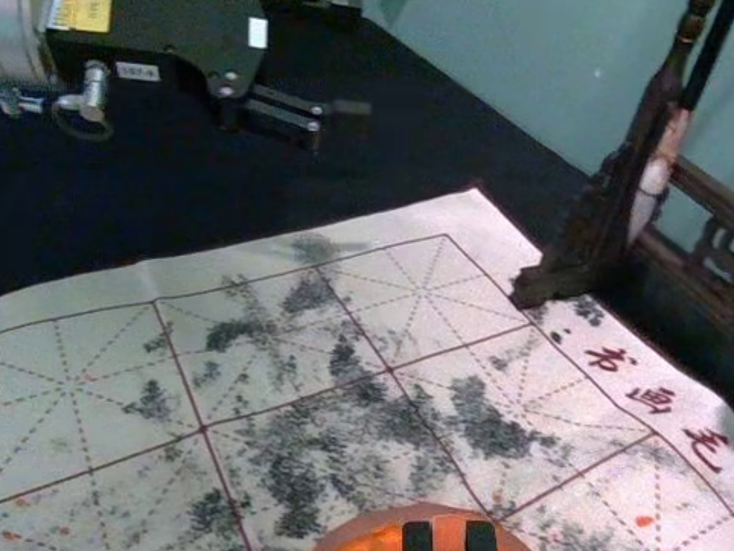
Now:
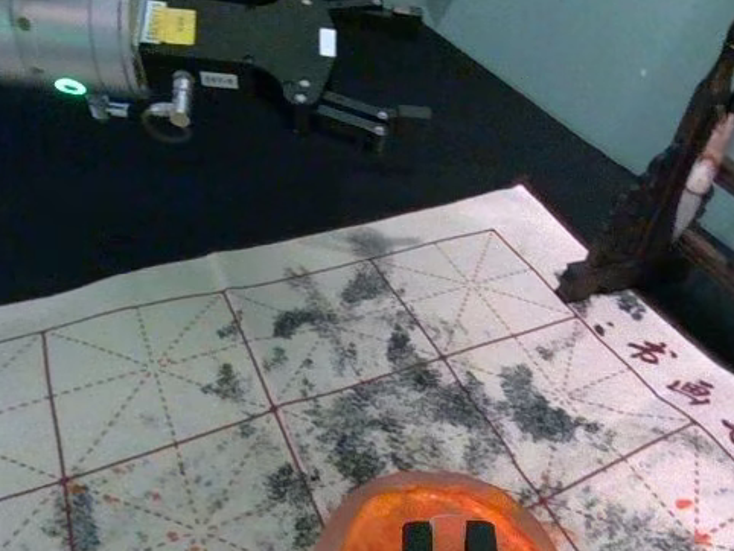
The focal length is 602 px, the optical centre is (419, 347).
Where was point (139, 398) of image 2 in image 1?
[51, 420]
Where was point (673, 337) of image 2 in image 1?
[633, 343]
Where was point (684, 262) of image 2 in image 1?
[640, 265]
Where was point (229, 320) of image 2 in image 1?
[157, 332]
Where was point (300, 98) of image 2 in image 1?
[226, 91]
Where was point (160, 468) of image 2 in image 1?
[71, 498]
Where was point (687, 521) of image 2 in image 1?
[648, 540]
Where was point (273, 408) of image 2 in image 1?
[202, 428]
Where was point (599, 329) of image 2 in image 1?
[555, 337]
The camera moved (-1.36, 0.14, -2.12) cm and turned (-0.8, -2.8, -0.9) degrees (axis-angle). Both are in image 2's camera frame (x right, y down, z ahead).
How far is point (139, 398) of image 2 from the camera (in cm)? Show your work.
Same point in image 1: (51, 420)
Lens distortion: small
Without the rotation = (51, 420) rotated by (0.8, 2.8, 0.9) degrees = (90, 404)
Shift in x = 90 - 139 = -49 px
Pixels from centre = 90 - 419 = -329 px
Depth = (focal length × move right - pixels from centre × move ahead) / shift = (602 × (-1.36) - (-329) × (-2.12)) / (-49) = (-818.72 - 697.48) / (-49) = -1516.2 / (-49) = 30.9 cm
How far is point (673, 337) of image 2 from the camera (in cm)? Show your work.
Same point in image 1: (633, 343)
Lens distortion: small
Without the rotation = (633, 343) rotated by (0.8, 2.8, 0.9) degrees = (667, 338)
Shift in x = 667 - 673 = -6 px, too small to triangulate
Estimated depth ≈ 36.9 cm
